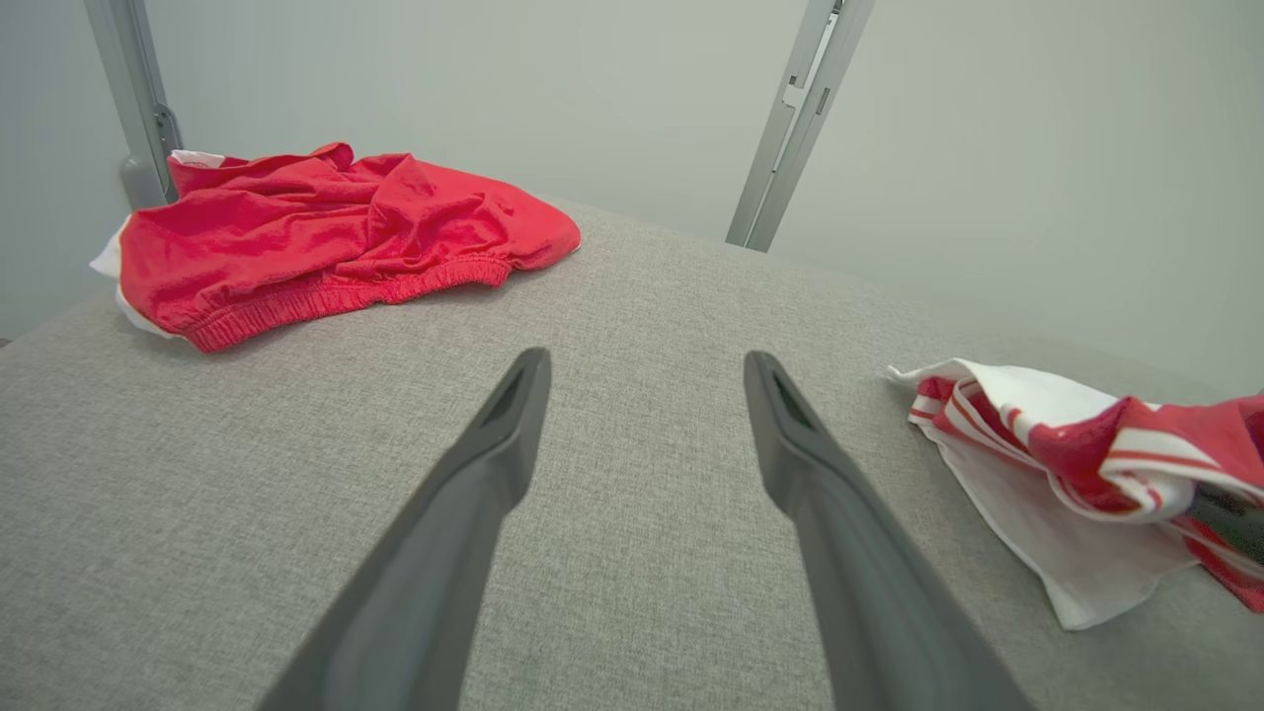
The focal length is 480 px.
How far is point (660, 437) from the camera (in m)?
0.240
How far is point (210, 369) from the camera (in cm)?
21.9
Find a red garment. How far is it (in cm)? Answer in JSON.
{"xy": [296, 238], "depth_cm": 27.9}
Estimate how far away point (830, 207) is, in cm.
74.1
